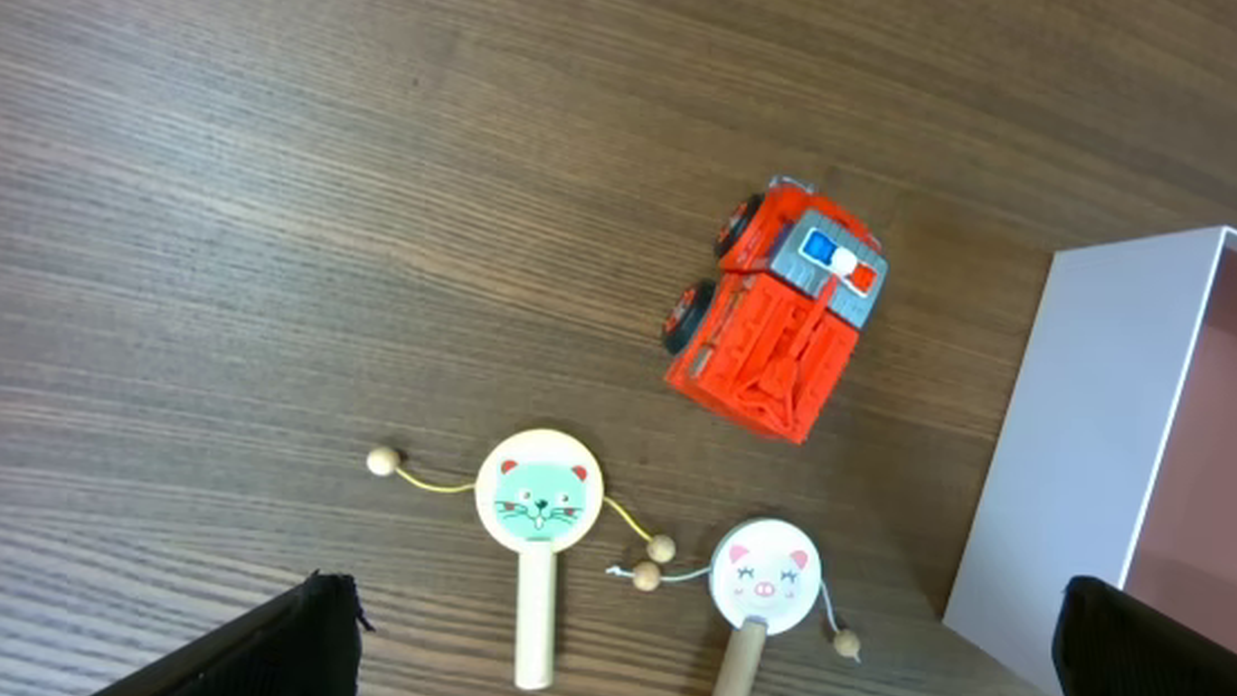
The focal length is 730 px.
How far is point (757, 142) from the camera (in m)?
0.320
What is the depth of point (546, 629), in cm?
28.9
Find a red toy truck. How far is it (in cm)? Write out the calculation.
Position in the image: (759, 330)
Edge pixels: (720, 276), (851, 348)
Size in the image = √((851 - 720)² + (348 - 276)²) = 149 px
Actual size ≈ 5.6 cm
Depth = focal length · actual size / size in the image = 730 · 5.6 / 149 = 27.4 cm
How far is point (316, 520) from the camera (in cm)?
28.0
